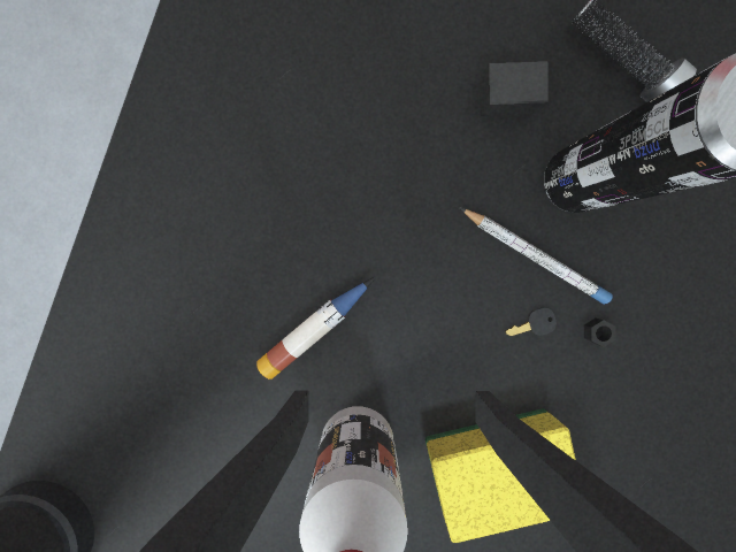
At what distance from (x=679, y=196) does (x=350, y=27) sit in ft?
0.986

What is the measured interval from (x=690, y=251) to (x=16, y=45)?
1791 mm

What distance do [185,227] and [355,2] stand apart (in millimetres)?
225

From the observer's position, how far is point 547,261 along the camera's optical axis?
0.270 metres

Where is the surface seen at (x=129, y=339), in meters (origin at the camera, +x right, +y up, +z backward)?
(-0.198, -0.053, -0.280)

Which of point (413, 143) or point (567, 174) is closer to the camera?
point (567, 174)

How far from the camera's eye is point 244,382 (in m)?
0.282

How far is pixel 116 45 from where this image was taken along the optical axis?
43.46 inches

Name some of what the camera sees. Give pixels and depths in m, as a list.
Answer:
- sponge (485, 480): 0.252 m
- pencil (539, 257): 0.269 m
- bolt (633, 51): 0.249 m
- key (536, 323): 0.278 m
- can (653, 146): 0.169 m
- bottle (354, 488): 0.186 m

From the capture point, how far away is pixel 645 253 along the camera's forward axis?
11.00 inches

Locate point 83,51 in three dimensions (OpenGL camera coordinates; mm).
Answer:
(-930, 735, -1104)

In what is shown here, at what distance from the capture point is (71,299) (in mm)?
278

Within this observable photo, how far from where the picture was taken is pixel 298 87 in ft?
0.889

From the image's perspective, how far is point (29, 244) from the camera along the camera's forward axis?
44.61 inches

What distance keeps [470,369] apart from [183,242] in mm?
260

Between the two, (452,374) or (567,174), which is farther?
(452,374)

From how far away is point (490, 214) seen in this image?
0.277 metres
